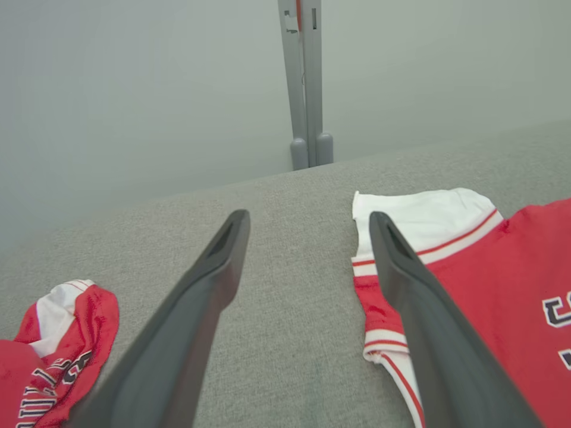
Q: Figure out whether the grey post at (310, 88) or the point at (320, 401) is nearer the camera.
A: The point at (320, 401)
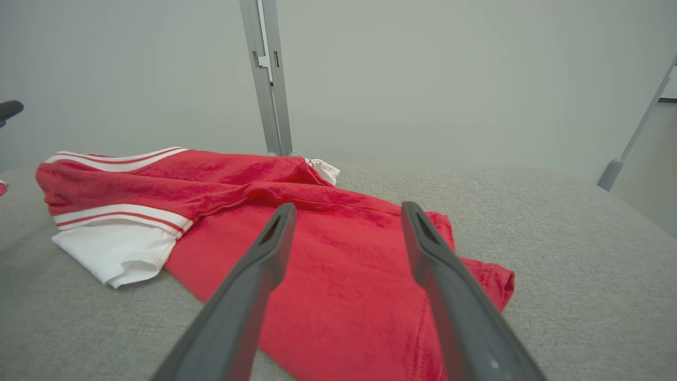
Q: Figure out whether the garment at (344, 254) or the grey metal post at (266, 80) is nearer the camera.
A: The garment
